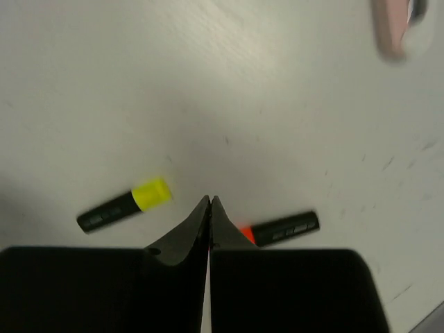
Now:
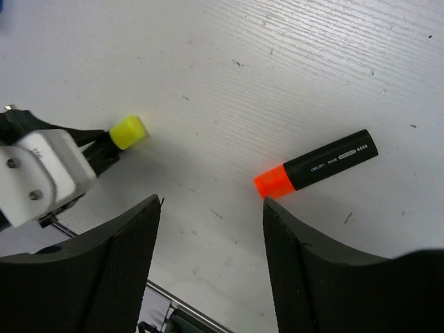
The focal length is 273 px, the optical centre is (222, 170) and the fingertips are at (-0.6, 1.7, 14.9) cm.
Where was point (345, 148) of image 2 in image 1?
[300, 223]
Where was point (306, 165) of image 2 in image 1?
[271, 233]
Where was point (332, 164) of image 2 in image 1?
[289, 233]
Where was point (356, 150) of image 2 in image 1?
[307, 227]
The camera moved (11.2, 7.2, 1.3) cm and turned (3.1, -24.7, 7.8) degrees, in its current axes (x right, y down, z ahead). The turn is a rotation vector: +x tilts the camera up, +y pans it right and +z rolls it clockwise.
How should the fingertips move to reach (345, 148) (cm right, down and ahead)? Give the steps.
In image 1: (300, 223)
Lens distortion: small
With the camera's turn undone = (300, 223) rotated by (-3.1, 24.7, -7.8) degrees = (469, 232)
Disparity in x = 469 − 345 = 124 px
Pixels from centre = 469 − 222 = 247 px
Depth = (focal length × move right − pixels from centre × move ahead) / disparity = (273 × 11.2 − 247 × 1.3) / 124 = (3057.6 − 321.1) / 124 = 2736.5 / 124 = 22.1 cm
Right of the camera = (x − centre x) × depth / focal length = (345 − 222) × 22.1 / 273 = 10.0 cm
Down from the camera = (y − centre y) × depth / focal length = (148 − 170) × 22.1 / 273 = -1.8 cm
Offset = (right, down, depth) − fingertips = (10.0, -1.8, 22.1) − (-0.6, 1.7, 14.9) = (10.6, -3.5, 7.2) cm
Between the fingers? no
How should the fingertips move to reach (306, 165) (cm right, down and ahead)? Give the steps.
In image 1: (271, 233)
Lens distortion: small
With the camera's turn undone = (271, 233) rotated by (-3.1, 24.7, -7.8) degrees = (426, 246)
Disparity in x = 426 − 306 = 120 px
Pixels from centre = 426 − 222 = 204 px
Depth = (focal length × move right − pixels from centre × move ahead) / disparity = (273 × 11.2 − 204 × 1.3) / 120 = (3057.6 − 265.2) / 120 = 2792.4 / 120 = 23.3 cm
Right of the camera = (x − centre x) × depth / focal length = (306 − 222) × 23.3 / 273 = 7.2 cm
Down from the camera = (y − centre y) × depth / focal length = (165 − 170) × 23.3 / 273 = -0.4 cm
Offset = (right, down, depth) − fingertips = (7.2, -0.4, 23.3) − (-0.6, 1.7, 14.9) = (7.8, -2.1, 8.4) cm
Between the fingers? no
